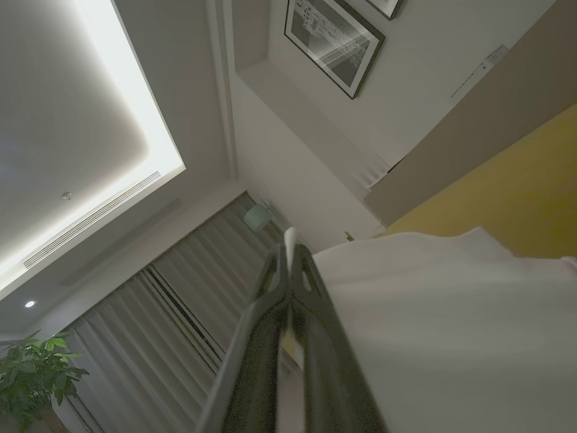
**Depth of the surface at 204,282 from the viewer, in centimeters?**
341.4 cm

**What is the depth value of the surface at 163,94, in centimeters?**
211.3 cm

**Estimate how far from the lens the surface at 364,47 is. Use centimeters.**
147.4 cm

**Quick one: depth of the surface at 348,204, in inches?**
79.1 in

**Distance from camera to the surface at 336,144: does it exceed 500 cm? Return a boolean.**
false

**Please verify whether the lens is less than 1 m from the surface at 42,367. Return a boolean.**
false

